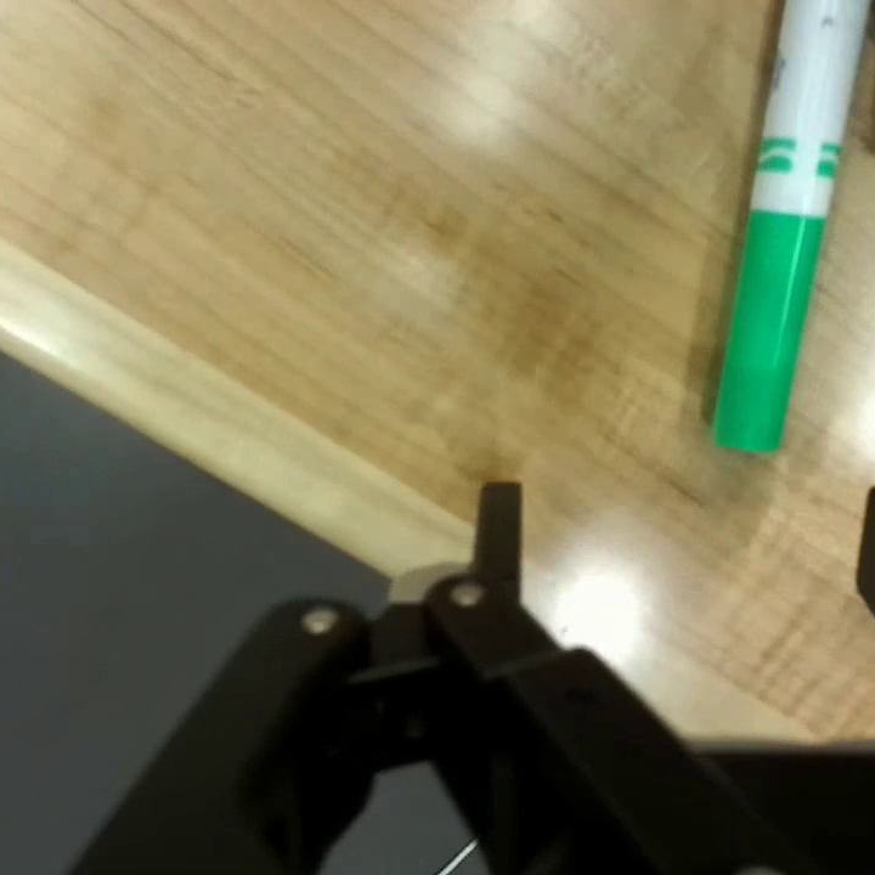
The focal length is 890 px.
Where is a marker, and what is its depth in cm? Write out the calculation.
Location: (797, 220)
Endpoints: (750, 216), (823, 229)
Span in pixels = √((823 - 750)² + (229 - 216)²) = 74 px
Real span ≈ 1.4 cm
Distance = focal length · real span / span in pixels = 890 · 1.4 / 74 = 16.8 cm
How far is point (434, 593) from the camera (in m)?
0.12
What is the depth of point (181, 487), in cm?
19.4
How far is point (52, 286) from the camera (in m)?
0.18
